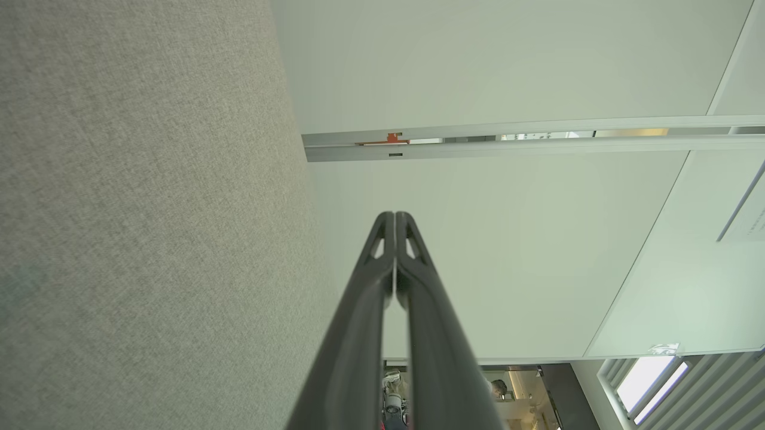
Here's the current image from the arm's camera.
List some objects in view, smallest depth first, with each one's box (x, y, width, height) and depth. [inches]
white partition panel: [273, 0, 479, 134], 25.3 in
white partition panel: [309, 152, 378, 211], 34.8 in

